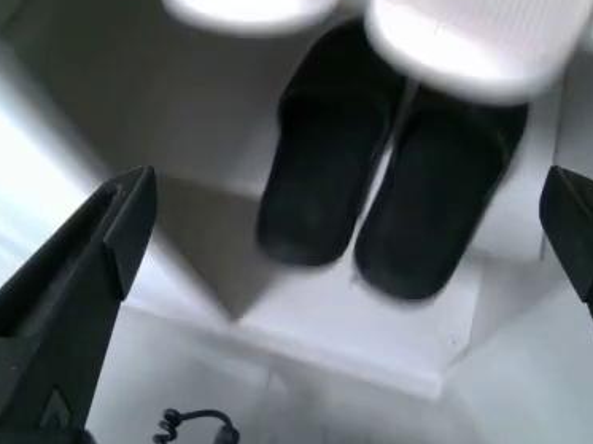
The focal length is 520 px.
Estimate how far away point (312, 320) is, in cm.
63.8
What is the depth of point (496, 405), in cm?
43.9
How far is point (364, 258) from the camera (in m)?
0.40
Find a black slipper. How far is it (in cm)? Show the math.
Pixel: (345, 88)
Opposite edges: (286, 263), (363, 31)
Apparent size = √((363 − 286)² + (263 − 31)²) = 244 px
Physical size ≈ 20.9 cm
Depth = focal length × physical size ÷ apparent size = 520 × 20.9 ÷ 244 = 44.5 cm
